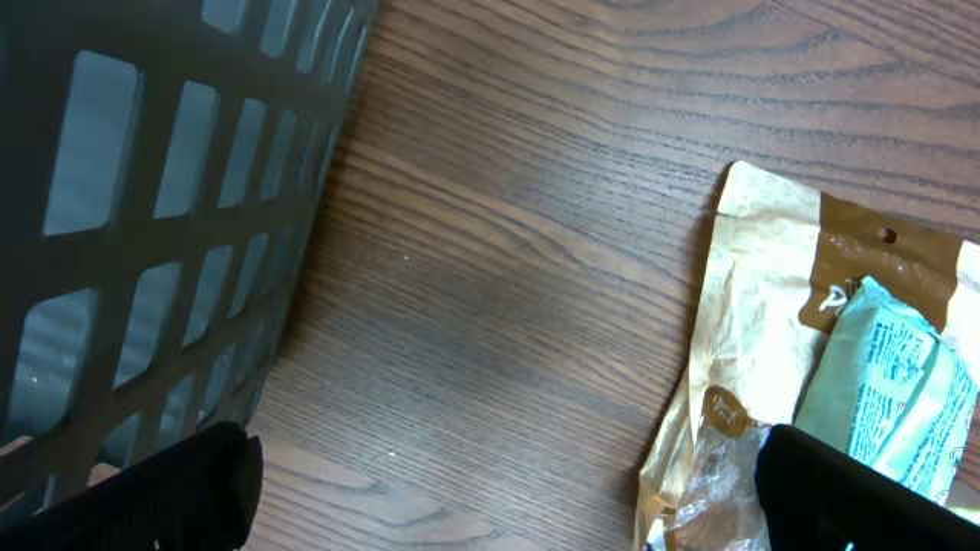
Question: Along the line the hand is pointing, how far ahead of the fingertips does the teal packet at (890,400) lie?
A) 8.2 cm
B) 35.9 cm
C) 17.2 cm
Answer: A

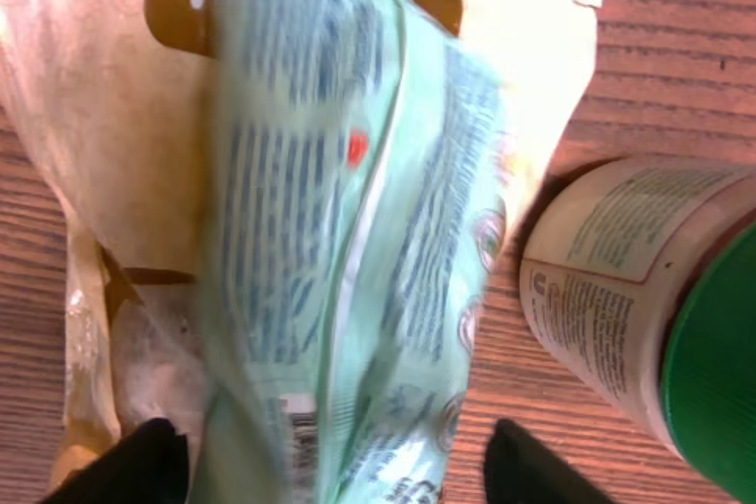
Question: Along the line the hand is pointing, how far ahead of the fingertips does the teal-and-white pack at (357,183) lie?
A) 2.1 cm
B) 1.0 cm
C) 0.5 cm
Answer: A

